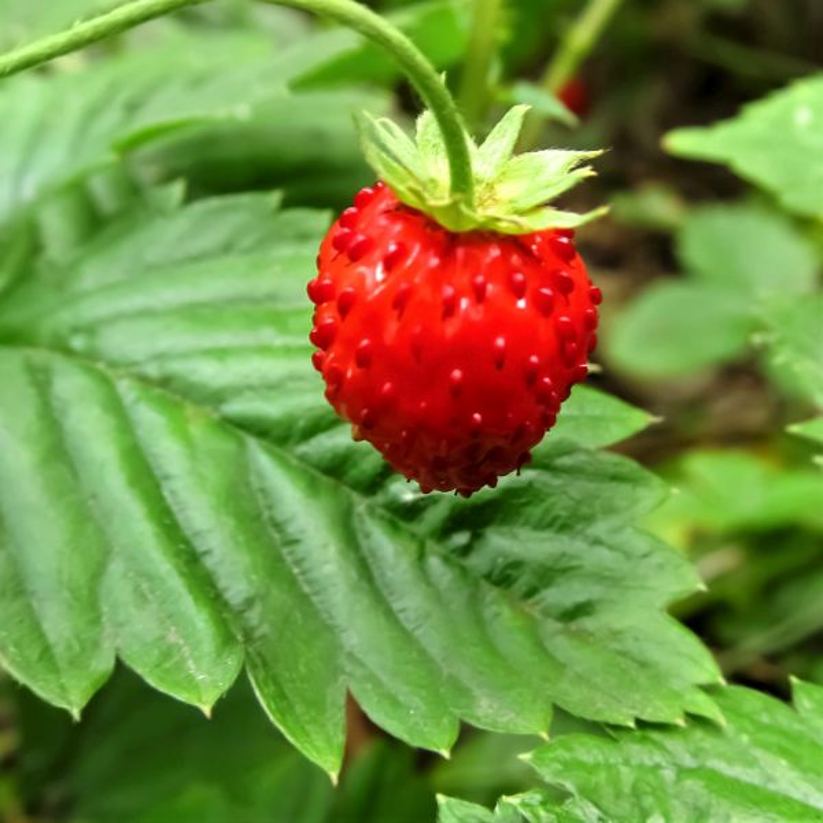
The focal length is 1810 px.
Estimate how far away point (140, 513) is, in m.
0.095
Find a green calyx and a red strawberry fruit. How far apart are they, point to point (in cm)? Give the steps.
Green calyx: at (493, 177), depth: about 8.3 cm
Red strawberry fruit: at (454, 313), depth: about 8.1 cm
Gap across the image: about 0.7 cm
Depth gap = 8.3 - 8.1 = 0.2 cm
Distance = sqrt(gap across the image^2 + depth gap^2) = sqrt(0.7^2 + 0.2^2) = 0.7 cm
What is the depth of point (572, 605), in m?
0.092
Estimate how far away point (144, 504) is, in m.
0.095
